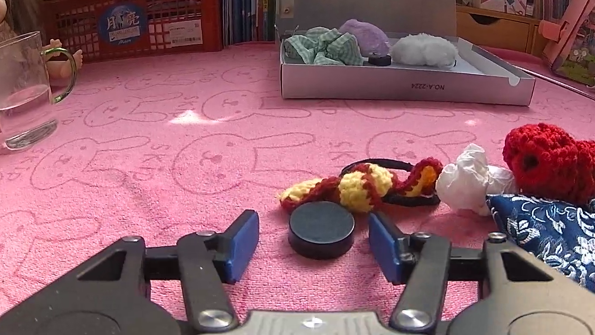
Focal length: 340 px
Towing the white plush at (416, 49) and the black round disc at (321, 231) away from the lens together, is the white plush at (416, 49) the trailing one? No
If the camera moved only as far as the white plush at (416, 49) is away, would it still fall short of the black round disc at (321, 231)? No
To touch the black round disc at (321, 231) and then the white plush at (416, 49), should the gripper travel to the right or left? Right
